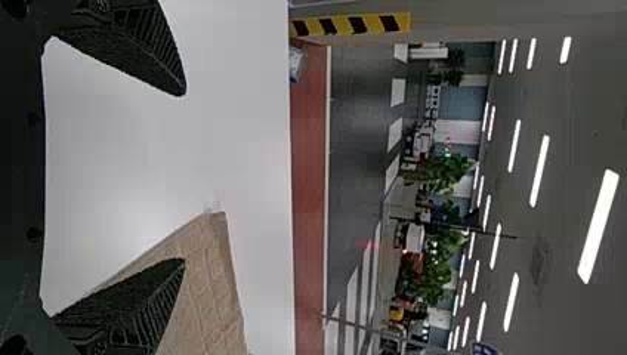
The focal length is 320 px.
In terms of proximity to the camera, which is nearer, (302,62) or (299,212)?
(302,62)

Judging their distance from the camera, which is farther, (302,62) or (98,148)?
(302,62)

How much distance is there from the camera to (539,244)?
5.199 meters

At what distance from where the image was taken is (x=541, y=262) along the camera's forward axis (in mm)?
4930

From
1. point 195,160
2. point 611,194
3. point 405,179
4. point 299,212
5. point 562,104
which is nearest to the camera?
point 195,160

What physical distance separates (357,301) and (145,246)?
18.072 ft

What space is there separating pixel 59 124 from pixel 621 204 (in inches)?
165.54

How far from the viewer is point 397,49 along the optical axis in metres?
6.382

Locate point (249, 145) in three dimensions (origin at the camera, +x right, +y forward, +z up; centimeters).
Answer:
(-8.7, 43.2, 4.1)

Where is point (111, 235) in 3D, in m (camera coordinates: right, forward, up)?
(-0.166, 0.262, -0.049)

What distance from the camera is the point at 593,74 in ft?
13.176

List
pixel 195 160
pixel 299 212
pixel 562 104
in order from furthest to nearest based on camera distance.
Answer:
pixel 562 104, pixel 299 212, pixel 195 160

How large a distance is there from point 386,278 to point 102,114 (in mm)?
8228

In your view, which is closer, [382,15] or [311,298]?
[382,15]

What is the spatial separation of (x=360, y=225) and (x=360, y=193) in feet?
1.872

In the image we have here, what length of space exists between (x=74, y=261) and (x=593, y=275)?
4.546 m

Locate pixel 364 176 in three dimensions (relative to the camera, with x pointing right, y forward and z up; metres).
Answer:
(0.769, 4.860, -0.009)

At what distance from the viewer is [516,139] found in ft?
24.562

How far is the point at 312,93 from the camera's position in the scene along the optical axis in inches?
106.61

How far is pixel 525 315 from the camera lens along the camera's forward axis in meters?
5.287

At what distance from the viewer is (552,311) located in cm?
432.2

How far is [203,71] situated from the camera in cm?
33.7

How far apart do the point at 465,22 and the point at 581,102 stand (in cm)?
376.2
